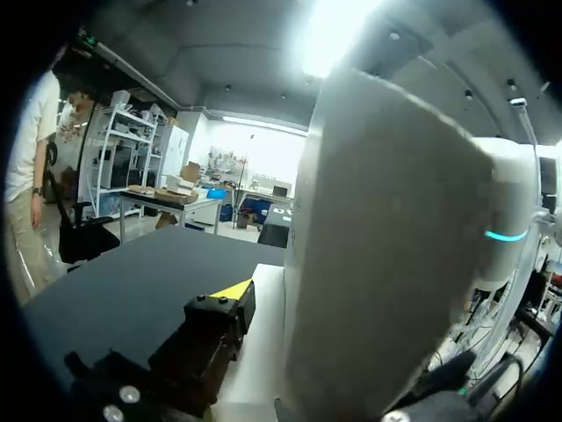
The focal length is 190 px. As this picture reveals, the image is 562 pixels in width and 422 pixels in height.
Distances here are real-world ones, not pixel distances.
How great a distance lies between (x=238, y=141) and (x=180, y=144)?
157.6 cm

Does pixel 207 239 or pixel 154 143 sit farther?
pixel 154 143

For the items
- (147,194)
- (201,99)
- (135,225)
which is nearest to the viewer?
(147,194)

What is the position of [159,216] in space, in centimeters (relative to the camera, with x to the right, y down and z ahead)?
(-250.7, -1.7, 293.6)

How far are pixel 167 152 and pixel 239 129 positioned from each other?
211.9cm

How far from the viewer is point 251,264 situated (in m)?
0.553

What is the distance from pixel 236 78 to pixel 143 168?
2.652 m

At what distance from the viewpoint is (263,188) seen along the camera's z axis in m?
4.537

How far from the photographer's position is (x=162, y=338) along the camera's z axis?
0.619 feet

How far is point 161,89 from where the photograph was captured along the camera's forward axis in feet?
7.646

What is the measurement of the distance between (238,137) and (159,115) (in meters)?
2.295

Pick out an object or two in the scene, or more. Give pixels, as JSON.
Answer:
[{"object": "box wall", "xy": [387, 247]}]

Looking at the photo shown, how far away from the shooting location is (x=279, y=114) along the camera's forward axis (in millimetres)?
4006

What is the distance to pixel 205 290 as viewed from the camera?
14.00 inches

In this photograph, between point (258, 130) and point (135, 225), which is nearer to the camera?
point (135, 225)

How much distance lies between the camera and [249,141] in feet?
14.593

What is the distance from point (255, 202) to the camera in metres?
4.130

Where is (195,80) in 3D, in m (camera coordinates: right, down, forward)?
(-2.163, -3.158, 2.969)
